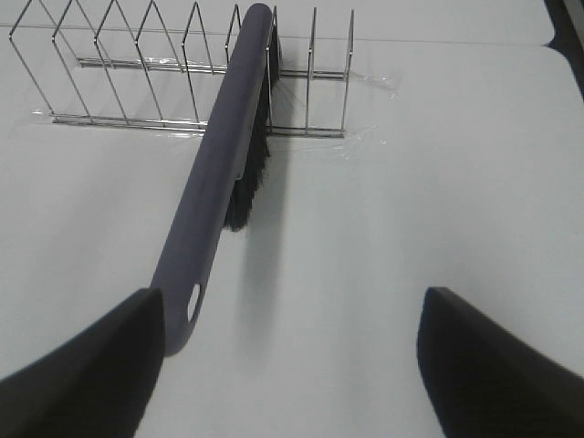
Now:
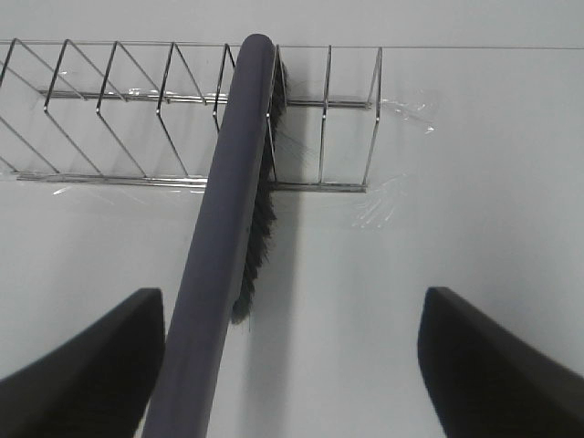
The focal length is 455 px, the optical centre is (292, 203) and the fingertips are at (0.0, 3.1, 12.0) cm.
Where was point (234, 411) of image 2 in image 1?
[232, 296]
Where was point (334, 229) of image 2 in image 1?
[318, 164]
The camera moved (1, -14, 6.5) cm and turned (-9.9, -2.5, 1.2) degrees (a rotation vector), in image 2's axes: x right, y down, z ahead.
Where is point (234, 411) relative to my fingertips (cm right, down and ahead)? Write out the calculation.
In image 1: (232, 296)
Lens distortion: small
With the camera's turn undone = (232, 296) rotated by (9.9, 2.5, -1.2) degrees = (254, 217)
Disparity in y = 217 - 411 = -194 px
Pixels from centre = 217 - 203 = 14 px
Depth = (focal length * move down - pixels from centre * move ahead) / disparity = (455 * (-14) - 14 * 6.5) / (-194) = (-6370 - 91) / (-194) = -6461 / (-194) = 33.3 cm
Right of the camera ≈ -4.1 cm
Down from the camera ≈ 15.1 cm
From the fingertips = (right, down, depth) - fingertips = (-4.1, 15.1, 33.3) - (0.0, 3.1, 12.0) = (-4.1, 12.0, 21.3) cm
Between the fingers? no
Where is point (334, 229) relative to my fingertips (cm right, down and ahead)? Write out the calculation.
In image 1: (318, 164)
Lens distortion: small
With the camera's turn undone = (318, 164) rotated by (9.9, 2.5, -1.2) degrees = (337, 82)
Disparity in y = 82 - 229 = -147 px
Pixels from centre = 82 - 203 = -121 px
Depth = (focal length * move down - pixels from centre * move ahead) / disparity = (455 * (-14) - (-121) * 6.5) / (-147) = (-6370 - (-786.5)) / (-147) = -5583.5 / (-147) = 38.0 cm
Right of the camera = (x - centre x) * depth / focal length = (334 - 292) * 38.0 / 455 = 3.5 cm
Down from the camera = (y - centre y) * depth / focal length = (229 - 203) * 38.0 / 455 = 2.2 cm
From the fingertips = (right, down, depth) - fingertips = (3.5, 2.2, 38.0) - (0.0, 3.1, 12.0) = (3.5, -0.9, 26.0) cm
Between the fingers? no
